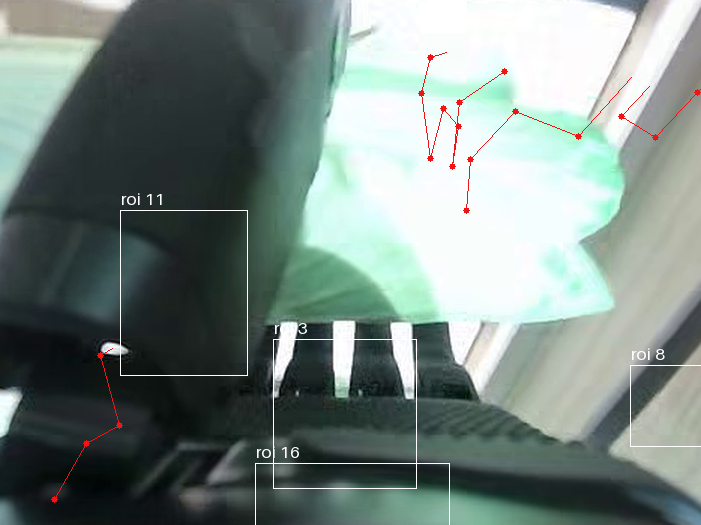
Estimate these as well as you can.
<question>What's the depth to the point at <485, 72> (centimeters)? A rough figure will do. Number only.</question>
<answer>16</answer>
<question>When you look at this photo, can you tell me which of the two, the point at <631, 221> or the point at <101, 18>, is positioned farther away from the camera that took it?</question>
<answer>point at <631, 221></answer>
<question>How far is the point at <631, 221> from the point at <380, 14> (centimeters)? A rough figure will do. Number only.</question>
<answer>12</answer>
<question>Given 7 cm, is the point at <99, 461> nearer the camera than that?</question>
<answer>Yep.</answer>
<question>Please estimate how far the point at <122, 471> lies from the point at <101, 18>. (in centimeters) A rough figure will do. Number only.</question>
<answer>14</answer>
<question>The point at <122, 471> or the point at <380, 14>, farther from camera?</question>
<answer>point at <380, 14></answer>
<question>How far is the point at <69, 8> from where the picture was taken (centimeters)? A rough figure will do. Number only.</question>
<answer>13</answer>
